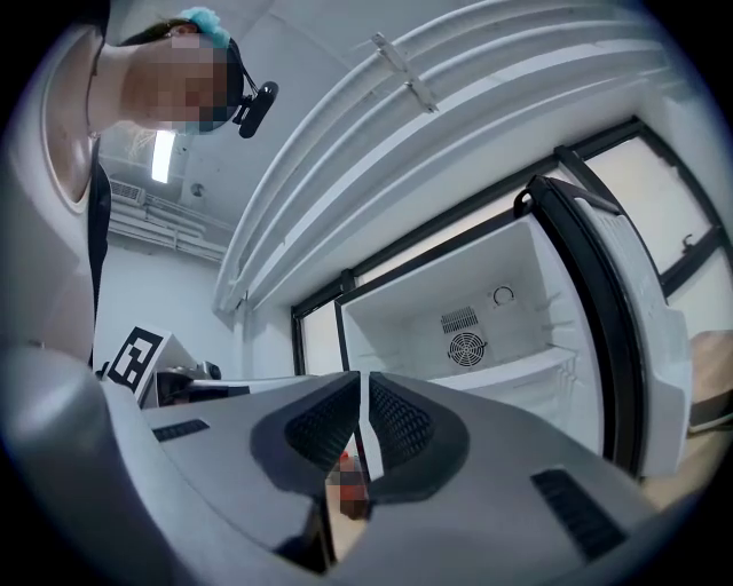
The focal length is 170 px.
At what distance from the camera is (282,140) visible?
1.39 meters

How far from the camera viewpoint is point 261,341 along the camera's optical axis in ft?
5.59

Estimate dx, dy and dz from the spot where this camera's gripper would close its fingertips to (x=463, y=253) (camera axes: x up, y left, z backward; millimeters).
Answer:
(104, -151, -130)

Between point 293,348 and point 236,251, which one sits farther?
point 293,348

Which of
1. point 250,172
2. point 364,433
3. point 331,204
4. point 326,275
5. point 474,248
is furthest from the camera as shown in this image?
point 250,172

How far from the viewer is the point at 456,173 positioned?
0.69 meters

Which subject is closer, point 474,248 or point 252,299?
point 474,248

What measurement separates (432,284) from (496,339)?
20.9 cm

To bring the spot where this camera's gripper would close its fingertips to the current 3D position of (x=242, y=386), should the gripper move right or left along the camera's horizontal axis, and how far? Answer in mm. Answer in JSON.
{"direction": "left", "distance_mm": 92}

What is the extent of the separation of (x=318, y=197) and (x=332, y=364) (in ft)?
4.06

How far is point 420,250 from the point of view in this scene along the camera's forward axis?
1.05 metres

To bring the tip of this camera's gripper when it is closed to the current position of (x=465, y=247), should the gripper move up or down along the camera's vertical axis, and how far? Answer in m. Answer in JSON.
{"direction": "up", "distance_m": 0.111}

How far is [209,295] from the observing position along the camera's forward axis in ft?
6.14

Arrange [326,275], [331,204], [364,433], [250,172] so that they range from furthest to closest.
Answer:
[250,172] > [326,275] > [331,204] > [364,433]

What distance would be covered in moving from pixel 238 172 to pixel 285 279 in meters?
1.52

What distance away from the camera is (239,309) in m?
1.92

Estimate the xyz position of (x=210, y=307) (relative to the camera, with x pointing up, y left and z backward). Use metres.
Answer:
(-0.265, 2.094, -1.842)

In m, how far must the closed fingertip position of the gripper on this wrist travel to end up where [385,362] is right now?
0.32

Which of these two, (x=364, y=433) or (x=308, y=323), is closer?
(x=364, y=433)

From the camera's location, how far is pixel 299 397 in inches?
2.66

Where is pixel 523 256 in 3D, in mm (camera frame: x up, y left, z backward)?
(52, -267, -231)

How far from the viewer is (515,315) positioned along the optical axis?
310 millimetres

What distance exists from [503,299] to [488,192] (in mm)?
810

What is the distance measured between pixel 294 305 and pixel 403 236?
1375 millimetres

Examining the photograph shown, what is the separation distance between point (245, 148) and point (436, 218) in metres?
2.10

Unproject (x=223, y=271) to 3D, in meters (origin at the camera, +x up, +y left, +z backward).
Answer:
(0.146, 1.320, -1.332)

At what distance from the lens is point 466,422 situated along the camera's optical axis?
0.05m
